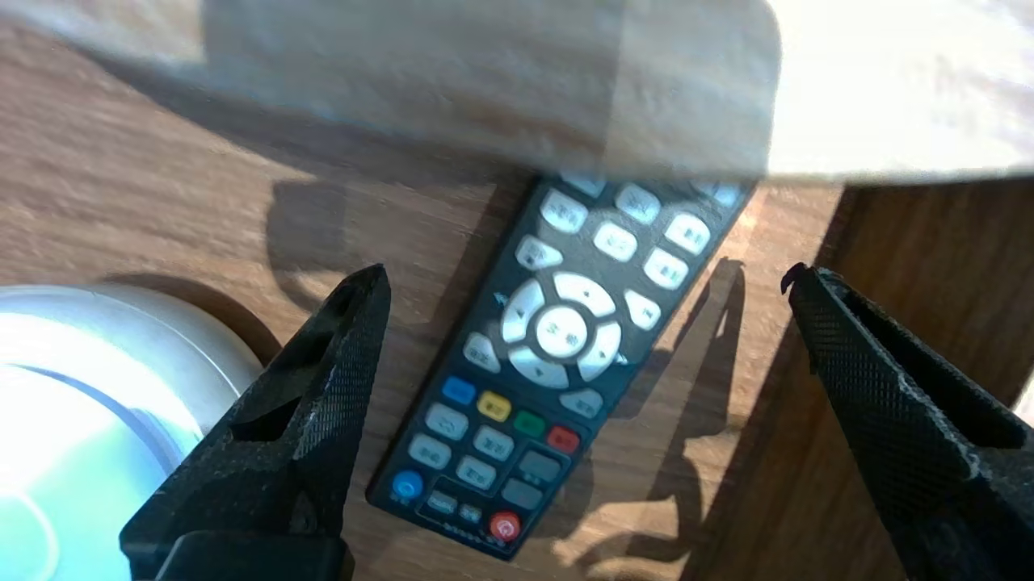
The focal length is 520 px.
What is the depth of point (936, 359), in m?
0.078
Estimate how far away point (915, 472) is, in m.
0.071
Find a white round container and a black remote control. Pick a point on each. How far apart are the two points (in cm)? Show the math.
White round container: pixel (81, 403), depth ≈ 10.1 cm
Black remote control: pixel (556, 338), depth ≈ 13.1 cm
Difference in the image plane ≈ 9.6 cm
Depth difference = 13.1 − 10.1 = 3.0 cm
Distance = √(difference in the image plane² + depth difference²) = √(9.6² + 3.0²) = 10.1 cm
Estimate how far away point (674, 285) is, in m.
0.129
